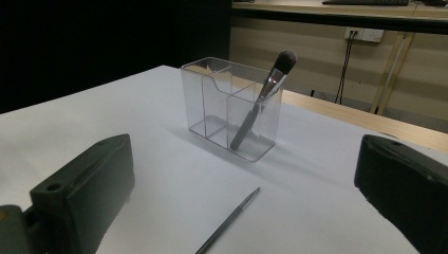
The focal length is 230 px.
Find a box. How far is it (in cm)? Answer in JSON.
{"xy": [223, 83], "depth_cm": 31.5}
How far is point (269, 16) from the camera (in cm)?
110.3
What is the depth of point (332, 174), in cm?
27.1
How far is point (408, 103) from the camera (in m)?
1.245
